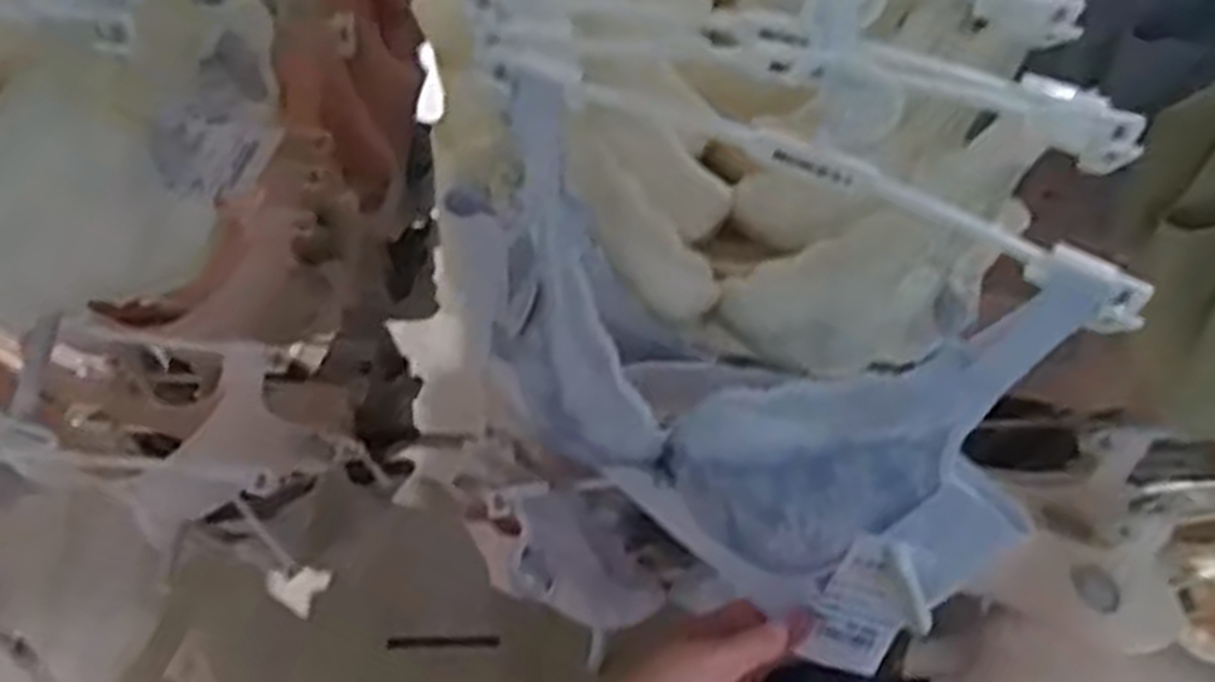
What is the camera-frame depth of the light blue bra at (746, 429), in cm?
52.9
